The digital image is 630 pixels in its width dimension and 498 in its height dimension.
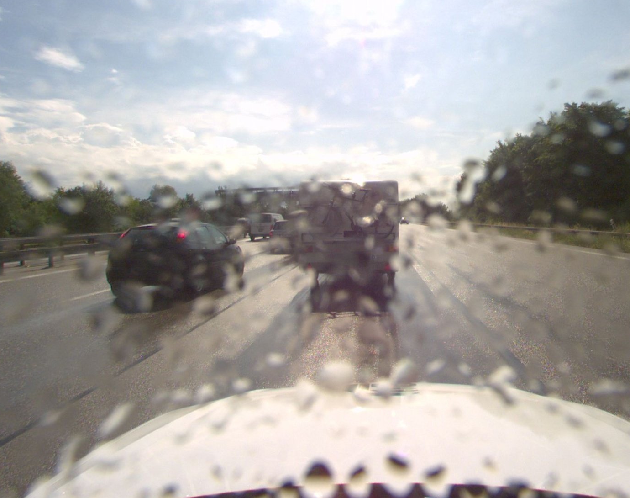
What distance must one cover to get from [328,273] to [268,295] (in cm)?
153

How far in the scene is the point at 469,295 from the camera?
845 cm

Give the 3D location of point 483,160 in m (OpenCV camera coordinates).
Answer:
(19.15, -9.77, 46.94)

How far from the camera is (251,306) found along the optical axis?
8065 millimetres

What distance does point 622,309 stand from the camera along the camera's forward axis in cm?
657

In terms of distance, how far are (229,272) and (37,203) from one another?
2528 inches

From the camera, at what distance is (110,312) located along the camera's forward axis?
808cm

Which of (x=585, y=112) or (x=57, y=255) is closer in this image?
(x=57, y=255)

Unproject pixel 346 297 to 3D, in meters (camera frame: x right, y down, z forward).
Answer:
(0.69, 0.93, 8.83)

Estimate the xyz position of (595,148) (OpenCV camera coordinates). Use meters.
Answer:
(17.40, -6.07, 24.79)

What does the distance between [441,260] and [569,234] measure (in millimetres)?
12314

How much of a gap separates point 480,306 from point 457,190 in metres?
66.1

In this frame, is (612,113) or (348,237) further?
(612,113)

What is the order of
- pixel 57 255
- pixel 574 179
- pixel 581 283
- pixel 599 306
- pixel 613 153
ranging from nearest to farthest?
pixel 599 306 < pixel 581 283 < pixel 57 255 < pixel 613 153 < pixel 574 179

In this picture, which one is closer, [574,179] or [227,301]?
[227,301]

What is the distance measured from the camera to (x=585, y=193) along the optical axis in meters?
26.5

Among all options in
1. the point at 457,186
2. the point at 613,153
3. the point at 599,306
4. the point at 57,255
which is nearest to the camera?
the point at 599,306

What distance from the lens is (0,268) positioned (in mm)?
14570

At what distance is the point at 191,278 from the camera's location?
9.05m

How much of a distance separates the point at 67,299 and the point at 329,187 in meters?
5.58

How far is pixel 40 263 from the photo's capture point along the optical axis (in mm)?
19028

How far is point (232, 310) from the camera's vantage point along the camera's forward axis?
757 cm

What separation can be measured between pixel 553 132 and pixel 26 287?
32791 mm
